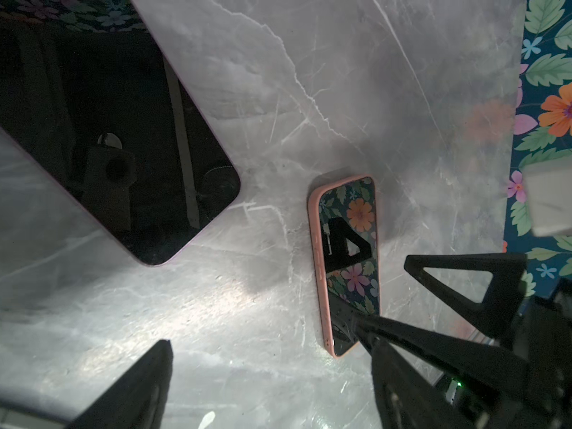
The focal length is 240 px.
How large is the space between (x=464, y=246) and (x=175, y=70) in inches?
17.93

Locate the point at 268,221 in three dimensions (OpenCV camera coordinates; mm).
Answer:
(-13, 5, 169)

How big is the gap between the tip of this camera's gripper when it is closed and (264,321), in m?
0.086

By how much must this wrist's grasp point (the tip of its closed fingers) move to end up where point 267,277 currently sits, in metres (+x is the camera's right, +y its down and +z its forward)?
(-0.009, -0.008, 0.080)

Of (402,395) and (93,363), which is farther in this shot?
(93,363)

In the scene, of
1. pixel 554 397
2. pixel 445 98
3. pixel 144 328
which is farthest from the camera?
pixel 445 98

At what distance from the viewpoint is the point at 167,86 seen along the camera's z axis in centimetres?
12.1

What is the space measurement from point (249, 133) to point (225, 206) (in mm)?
47

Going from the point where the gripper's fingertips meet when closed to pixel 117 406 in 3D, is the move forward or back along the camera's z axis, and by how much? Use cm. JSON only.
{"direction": "back", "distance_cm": 3.4}

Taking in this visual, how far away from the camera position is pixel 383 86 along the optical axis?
0.228m

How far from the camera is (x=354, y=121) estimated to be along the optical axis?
0.211 meters

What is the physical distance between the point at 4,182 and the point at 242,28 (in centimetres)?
13.7

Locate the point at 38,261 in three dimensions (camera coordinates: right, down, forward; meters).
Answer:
(-0.109, 0.019, 0.099)

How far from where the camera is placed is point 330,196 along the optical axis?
0.198 m

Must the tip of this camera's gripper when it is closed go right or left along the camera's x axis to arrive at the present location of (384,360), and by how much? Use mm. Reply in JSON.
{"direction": "right", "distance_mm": 43}

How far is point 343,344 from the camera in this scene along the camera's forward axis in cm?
22.4

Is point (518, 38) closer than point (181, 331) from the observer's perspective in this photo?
No

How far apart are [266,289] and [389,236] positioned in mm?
156

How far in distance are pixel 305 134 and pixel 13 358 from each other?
7.66 inches

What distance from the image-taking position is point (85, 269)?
4.30 inches

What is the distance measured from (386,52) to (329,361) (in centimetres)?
27.5

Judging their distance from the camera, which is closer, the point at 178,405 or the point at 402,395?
the point at 402,395

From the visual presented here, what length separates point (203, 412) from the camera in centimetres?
15.6

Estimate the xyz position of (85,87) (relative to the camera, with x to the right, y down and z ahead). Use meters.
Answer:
(-0.088, -0.052, 0.100)

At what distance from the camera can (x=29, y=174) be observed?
0.309 feet

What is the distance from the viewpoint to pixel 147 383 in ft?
0.232

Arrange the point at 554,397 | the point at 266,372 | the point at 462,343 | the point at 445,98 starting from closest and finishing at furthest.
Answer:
the point at 554,397 → the point at 462,343 → the point at 266,372 → the point at 445,98
